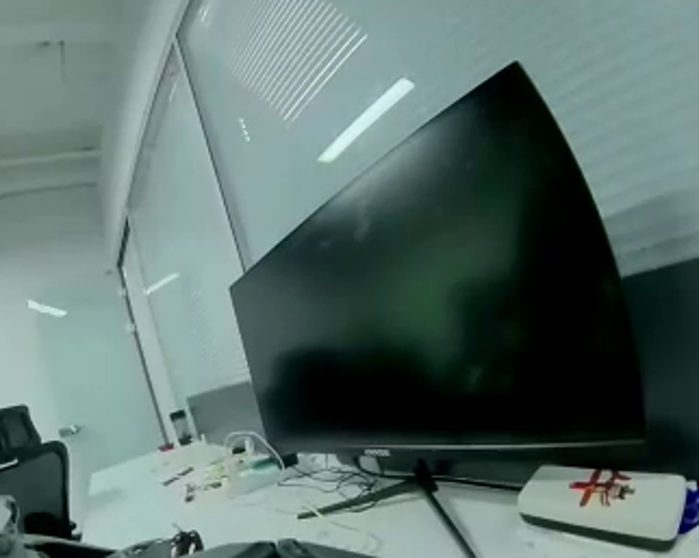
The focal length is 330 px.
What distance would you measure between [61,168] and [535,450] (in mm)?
3902

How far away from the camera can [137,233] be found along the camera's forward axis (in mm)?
1879

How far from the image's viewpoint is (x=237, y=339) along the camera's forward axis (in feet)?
3.336

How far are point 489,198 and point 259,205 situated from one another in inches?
26.73

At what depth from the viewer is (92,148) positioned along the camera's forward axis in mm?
2686

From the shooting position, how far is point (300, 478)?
62.7cm

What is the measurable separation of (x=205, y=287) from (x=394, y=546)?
42.22 inches

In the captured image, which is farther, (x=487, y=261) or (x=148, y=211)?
(x=148, y=211)

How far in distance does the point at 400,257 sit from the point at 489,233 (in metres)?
0.105

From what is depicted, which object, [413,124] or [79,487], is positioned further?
[79,487]

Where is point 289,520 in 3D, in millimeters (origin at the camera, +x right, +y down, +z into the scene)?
(-86, 398, 444)

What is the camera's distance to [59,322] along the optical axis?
2165mm

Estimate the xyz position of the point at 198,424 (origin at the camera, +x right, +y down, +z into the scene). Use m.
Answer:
(-0.710, 0.671, 1.338)

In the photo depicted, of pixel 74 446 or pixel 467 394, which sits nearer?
pixel 467 394

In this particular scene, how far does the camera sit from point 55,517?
64.5 cm

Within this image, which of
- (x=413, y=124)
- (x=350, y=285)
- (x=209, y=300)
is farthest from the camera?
(x=209, y=300)

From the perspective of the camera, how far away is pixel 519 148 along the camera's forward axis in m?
0.307

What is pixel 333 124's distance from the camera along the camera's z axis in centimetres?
67.9

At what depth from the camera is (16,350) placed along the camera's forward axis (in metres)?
1.862

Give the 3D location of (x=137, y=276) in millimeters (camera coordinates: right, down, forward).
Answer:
(-1420, -88, 1994)

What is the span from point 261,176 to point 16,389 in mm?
2837

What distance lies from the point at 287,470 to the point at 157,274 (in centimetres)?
142.3

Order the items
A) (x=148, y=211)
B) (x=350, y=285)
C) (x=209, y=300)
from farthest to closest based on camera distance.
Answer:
(x=148, y=211) → (x=209, y=300) → (x=350, y=285)
